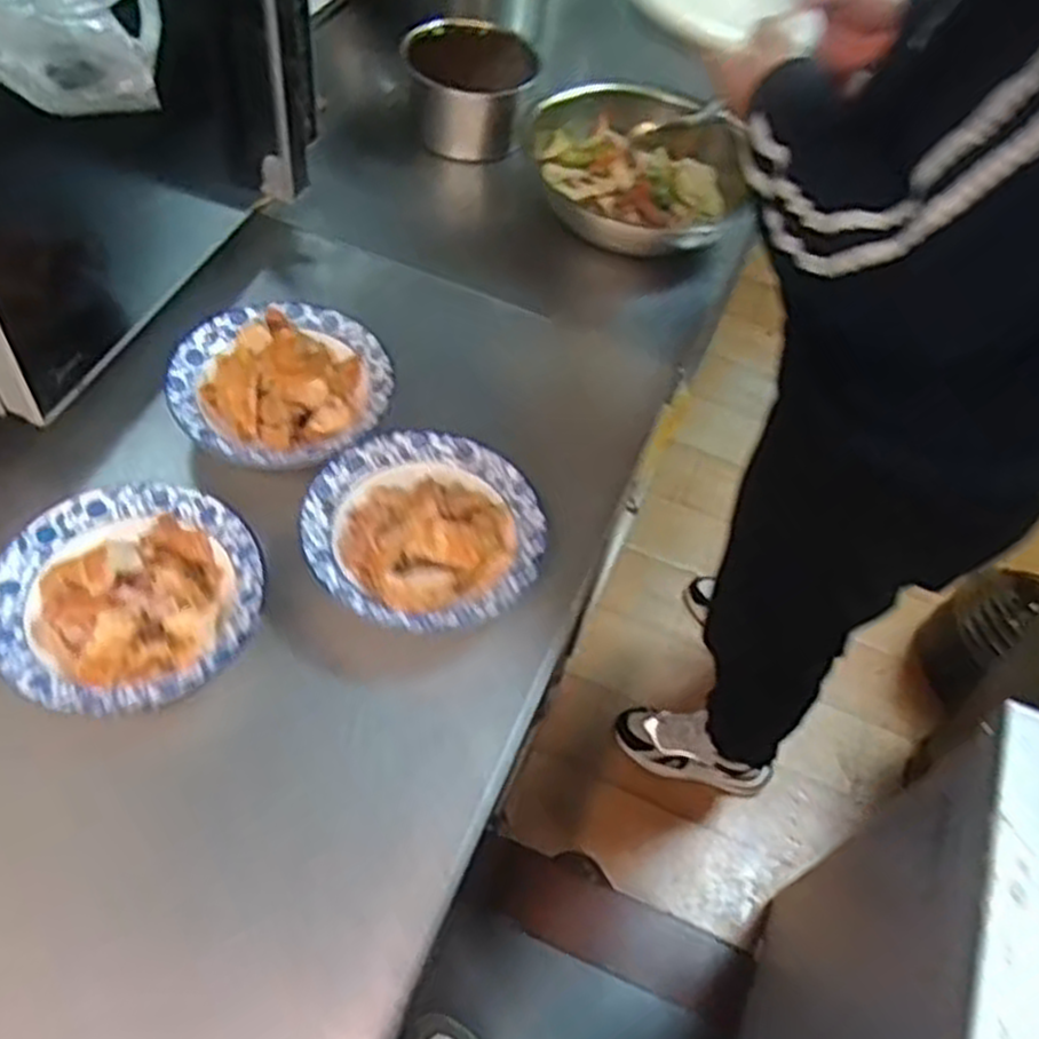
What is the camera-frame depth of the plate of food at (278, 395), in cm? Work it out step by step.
Edges: (164, 385), (394, 385)
Physical size across the view ≈ 18.3 cm
Apparent size = 394 - 164 = 230 px
Focal length ≈ 910 px
Distance = focal length * physical size / apparent size = 910 * 18.3 / 230 = 72.4 cm
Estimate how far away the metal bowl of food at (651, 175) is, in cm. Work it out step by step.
Edges: (537, 170), (741, 170)
Physical size across the view ≈ 21.2 cm
Apparent size = 741 - 537 = 204 px
Distance = focal length * physical size / apparent size = 910 * 21.2 / 204 = 94.6 cm
